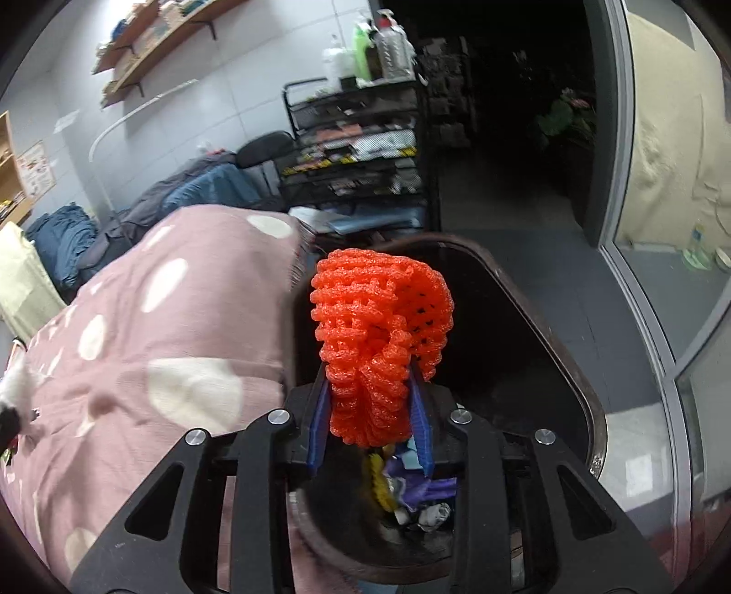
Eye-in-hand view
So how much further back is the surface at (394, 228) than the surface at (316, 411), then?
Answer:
23.7 inches
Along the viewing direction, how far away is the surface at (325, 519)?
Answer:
5.7 inches
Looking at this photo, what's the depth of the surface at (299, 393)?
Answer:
3.7 inches
